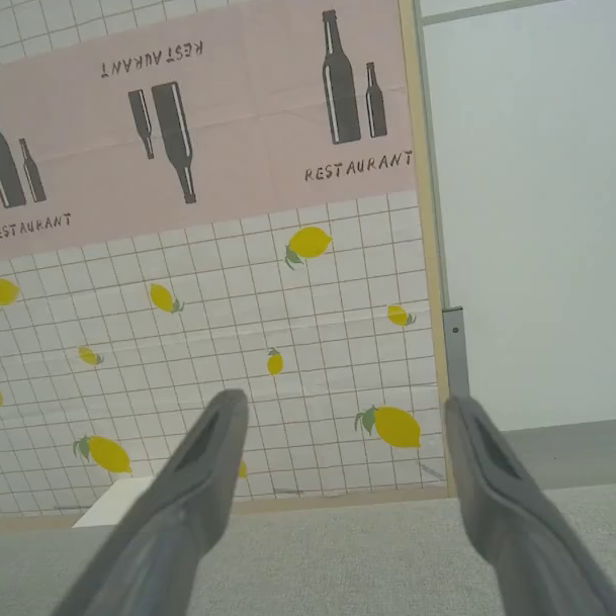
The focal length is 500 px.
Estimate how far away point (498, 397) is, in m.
1.026
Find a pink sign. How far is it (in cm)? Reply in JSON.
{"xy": [217, 115], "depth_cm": 76.4}
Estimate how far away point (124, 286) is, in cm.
87.1
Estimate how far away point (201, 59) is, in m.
0.742
